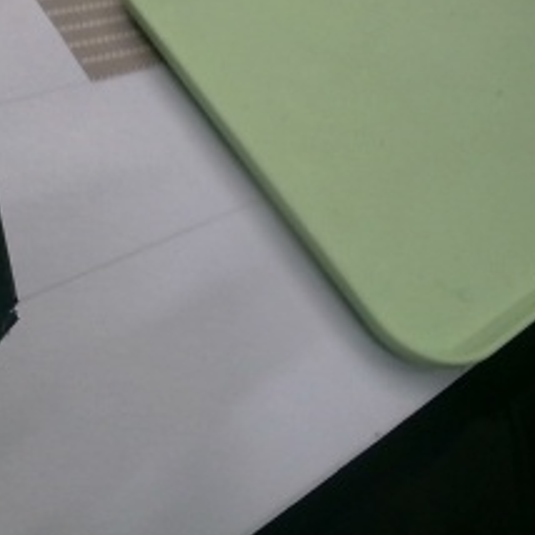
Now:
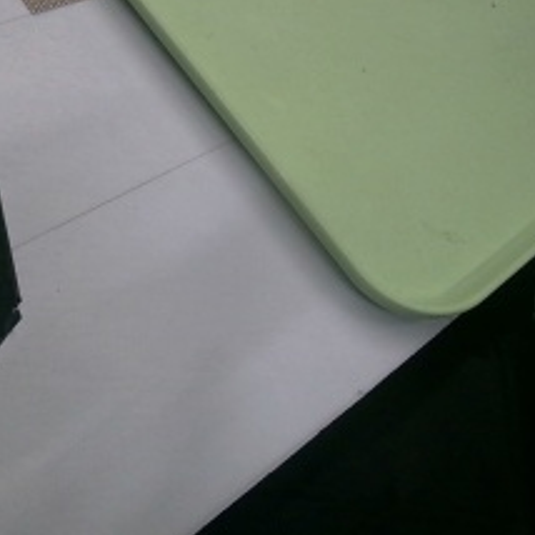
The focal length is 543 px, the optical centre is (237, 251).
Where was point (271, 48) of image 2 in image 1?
[299, 120]
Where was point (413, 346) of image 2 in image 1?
[428, 394]
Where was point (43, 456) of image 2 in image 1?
[80, 473]
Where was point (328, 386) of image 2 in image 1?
[347, 426]
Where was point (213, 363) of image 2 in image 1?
[240, 398]
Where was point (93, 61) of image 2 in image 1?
[141, 123]
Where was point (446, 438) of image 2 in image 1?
[459, 489]
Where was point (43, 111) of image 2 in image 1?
[96, 164]
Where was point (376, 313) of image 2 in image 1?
[392, 361]
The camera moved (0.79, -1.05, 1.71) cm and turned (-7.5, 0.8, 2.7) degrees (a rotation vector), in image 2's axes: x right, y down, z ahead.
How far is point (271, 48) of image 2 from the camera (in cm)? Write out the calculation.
Match in image 1: (299, 120)
Lens distortion: small
Without the rotation = (299, 120) rotated by (7.5, -0.8, -2.7) degrees = (286, 39)
Parallax in x = 286 − 271 = 15 px
Pixels from centre = 286 − 237 = 49 px
Depth = (focal length × move right − pixels from centre × move ahead) ÷ parallax = (543 × 0.79 − 49 × 1.71) ÷ 15 = (428.97 − 83.79) ÷ 15 = 345.18 ÷ 15 = 23.0 cm
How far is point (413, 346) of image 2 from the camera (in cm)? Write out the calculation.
Match in image 1: (428, 394)
Lens distortion: small
Without the rotation = (428, 394) rotated by (7.5, -0.8, -2.7) degrees = (420, 311)
Parallax in y = 311 − 346 = -35 px
Pixels from centre = 311 − 251 = 60 px
Depth = (focal length × move down − pixels from centre × move ahead) ÷ parallax = (543 × (-1.05) − 60 × 1.71) ÷ (-35) = (-570.15 − 102.6) ÷ (-35) = -672.75 ÷ (-35) = 19.2 cm
